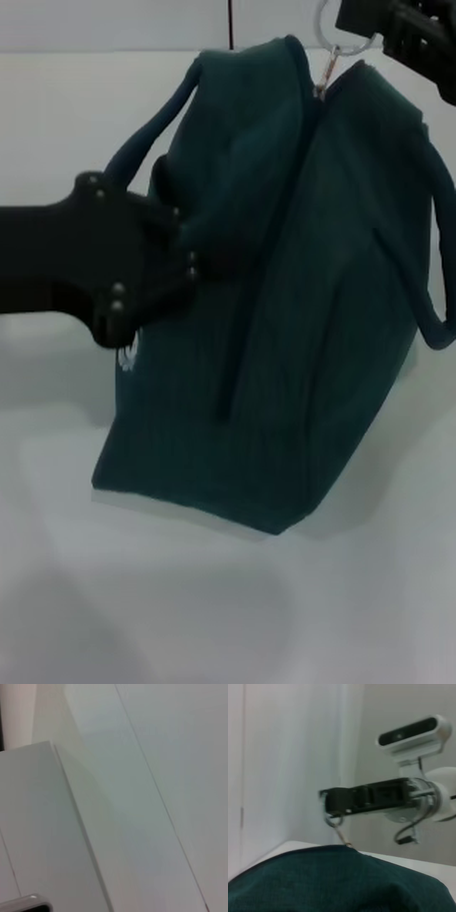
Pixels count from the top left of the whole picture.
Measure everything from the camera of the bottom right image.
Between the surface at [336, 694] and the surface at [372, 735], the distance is 422 mm.
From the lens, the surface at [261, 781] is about 643 mm away.
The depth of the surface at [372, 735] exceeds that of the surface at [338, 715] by 319 mm.
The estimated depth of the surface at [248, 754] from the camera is 578 mm.
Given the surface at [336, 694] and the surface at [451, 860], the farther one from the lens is the surface at [451, 860].
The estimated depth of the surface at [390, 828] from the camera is 1450 mm.
